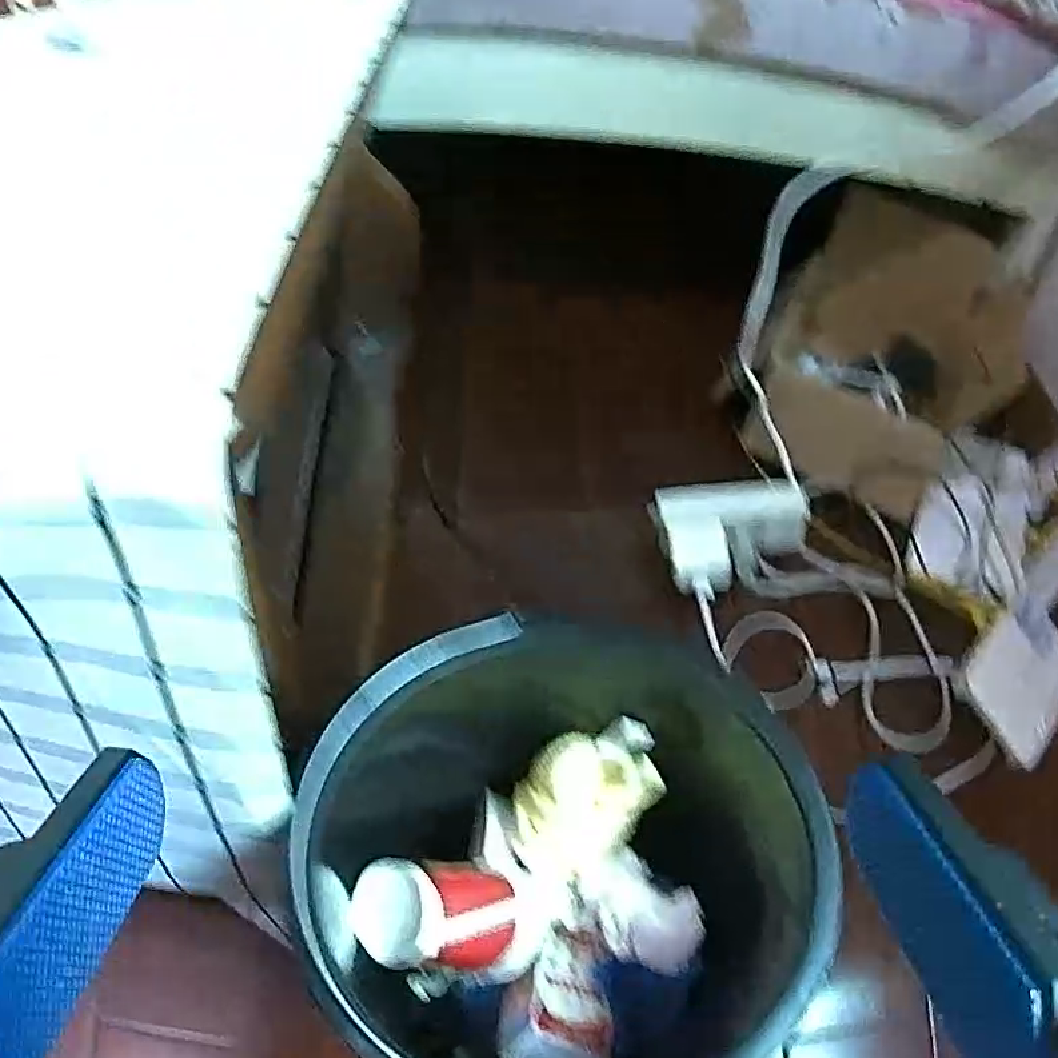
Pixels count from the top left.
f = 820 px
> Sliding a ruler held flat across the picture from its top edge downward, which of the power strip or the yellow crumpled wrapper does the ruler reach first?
the power strip
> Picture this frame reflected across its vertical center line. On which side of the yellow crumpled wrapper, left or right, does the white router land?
left
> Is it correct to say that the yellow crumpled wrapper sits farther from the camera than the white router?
no
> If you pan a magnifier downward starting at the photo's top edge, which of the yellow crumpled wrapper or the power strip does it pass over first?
the power strip
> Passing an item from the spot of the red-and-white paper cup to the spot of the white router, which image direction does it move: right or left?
right
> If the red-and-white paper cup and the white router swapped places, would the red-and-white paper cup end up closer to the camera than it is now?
no
